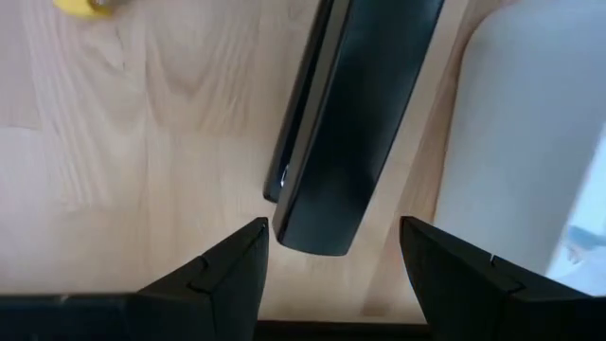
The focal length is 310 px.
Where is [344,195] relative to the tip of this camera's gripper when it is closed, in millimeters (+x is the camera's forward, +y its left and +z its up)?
(7, -5, 11)

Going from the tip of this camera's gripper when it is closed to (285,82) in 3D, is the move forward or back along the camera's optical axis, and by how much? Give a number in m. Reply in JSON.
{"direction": "forward", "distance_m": 0.036}

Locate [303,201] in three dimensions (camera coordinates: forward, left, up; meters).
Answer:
(0.115, 0.001, -0.010)

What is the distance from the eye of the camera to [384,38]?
0.314ft

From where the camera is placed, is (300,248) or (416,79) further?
(300,248)

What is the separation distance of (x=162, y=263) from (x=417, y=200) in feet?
0.523

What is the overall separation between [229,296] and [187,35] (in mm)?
114

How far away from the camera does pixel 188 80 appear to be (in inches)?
5.52

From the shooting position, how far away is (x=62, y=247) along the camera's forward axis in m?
0.172

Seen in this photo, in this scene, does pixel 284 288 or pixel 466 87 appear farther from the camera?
pixel 284 288

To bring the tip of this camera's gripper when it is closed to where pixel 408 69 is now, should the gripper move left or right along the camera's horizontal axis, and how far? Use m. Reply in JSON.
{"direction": "right", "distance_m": 0.024}

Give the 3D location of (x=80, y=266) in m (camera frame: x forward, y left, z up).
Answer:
(0.179, 0.132, -0.055)

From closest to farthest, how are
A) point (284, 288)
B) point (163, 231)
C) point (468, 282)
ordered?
point (468, 282) < point (163, 231) < point (284, 288)

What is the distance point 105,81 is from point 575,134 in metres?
0.180

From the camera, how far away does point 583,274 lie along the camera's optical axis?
0.591ft

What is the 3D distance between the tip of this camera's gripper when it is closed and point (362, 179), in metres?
0.021

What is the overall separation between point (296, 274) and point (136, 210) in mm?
104

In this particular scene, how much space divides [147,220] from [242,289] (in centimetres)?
11.9

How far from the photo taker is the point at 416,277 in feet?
0.308

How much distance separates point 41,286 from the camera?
182 millimetres

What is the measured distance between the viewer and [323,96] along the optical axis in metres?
0.100

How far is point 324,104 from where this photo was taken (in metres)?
0.101

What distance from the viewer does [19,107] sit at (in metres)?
0.137

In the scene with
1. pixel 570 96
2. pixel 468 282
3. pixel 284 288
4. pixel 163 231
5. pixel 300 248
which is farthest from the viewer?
pixel 284 288

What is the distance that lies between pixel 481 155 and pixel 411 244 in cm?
7.0

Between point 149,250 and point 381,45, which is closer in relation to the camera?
point 381,45

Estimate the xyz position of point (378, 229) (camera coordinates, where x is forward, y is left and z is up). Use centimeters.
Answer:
(19.3, -4.6, -3.5)
